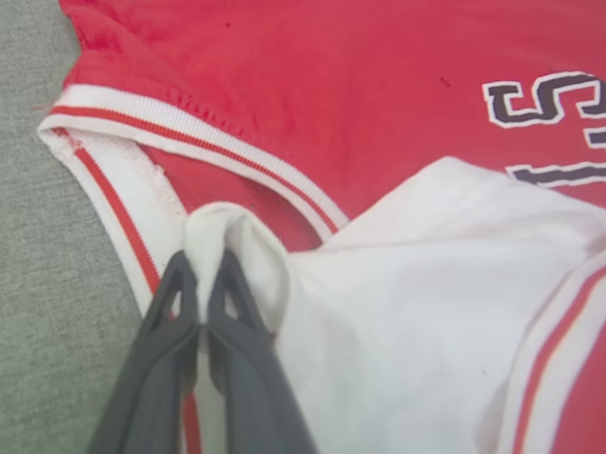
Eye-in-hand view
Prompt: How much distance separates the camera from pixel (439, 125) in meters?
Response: About 0.178 metres.

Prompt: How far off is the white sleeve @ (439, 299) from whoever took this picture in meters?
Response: About 0.131 metres.

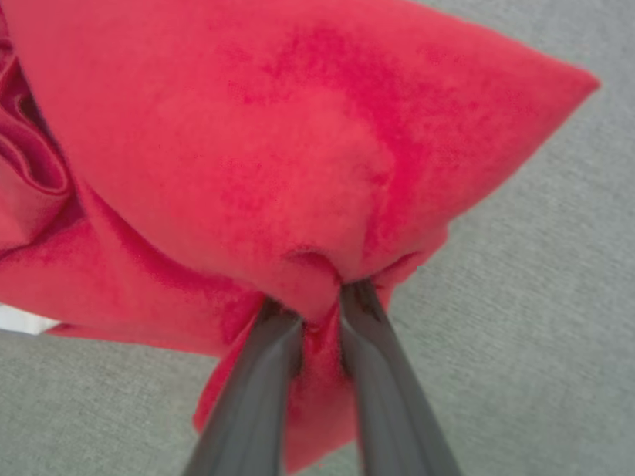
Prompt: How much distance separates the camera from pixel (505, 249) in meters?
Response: About 0.160 metres.

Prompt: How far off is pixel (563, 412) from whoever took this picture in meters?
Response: About 0.153 metres.

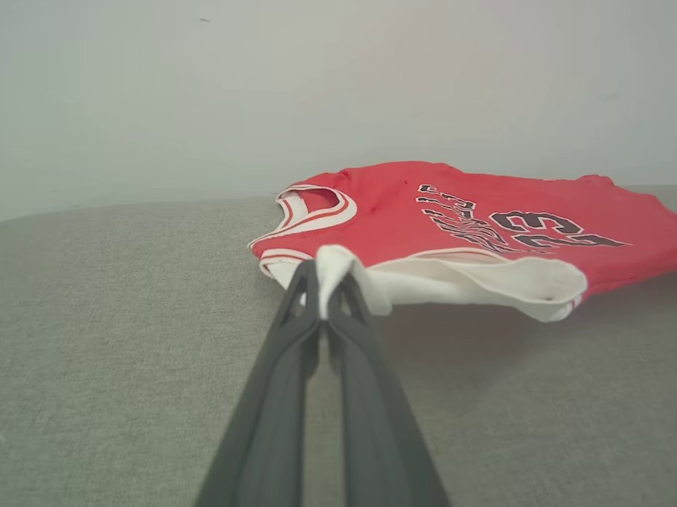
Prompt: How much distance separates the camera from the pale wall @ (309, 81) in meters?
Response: About 0.499 metres.

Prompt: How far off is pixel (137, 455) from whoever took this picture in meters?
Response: About 0.181 metres.

